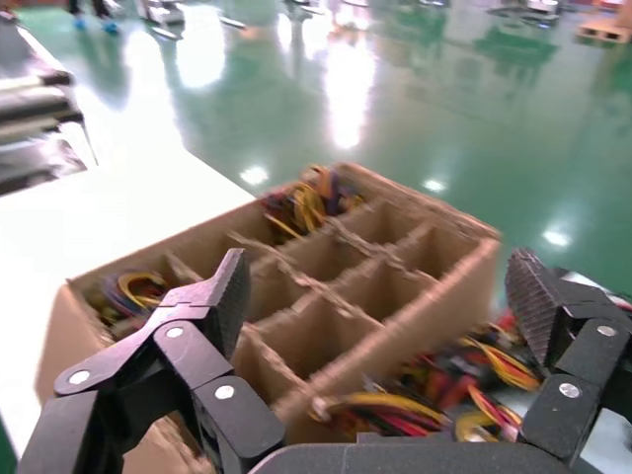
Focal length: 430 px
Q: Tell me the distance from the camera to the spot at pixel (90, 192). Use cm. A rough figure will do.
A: roughly 92 cm
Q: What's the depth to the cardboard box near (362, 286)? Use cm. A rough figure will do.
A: roughly 47 cm
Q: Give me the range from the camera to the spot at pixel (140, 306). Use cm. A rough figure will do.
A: roughly 42 cm
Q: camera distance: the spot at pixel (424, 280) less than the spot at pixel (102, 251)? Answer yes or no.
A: yes
